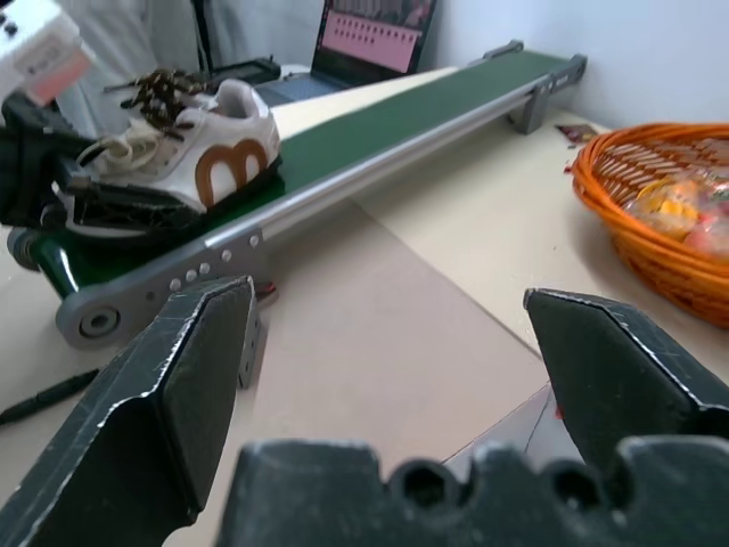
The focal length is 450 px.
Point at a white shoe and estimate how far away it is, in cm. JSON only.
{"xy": [198, 158], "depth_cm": 29.2}
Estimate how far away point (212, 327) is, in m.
0.076
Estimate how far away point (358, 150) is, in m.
0.395
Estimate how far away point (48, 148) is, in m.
0.232
